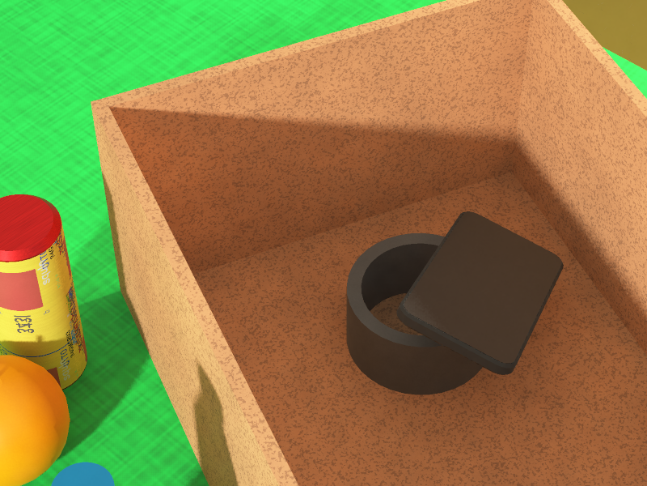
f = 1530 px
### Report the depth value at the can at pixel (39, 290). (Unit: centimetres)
That's 89.1 cm.

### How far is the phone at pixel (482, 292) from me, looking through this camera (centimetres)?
The phone at pixel (482, 292) sits about 92.1 cm away.

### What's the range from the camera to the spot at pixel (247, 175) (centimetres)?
The depth is 98.4 cm.

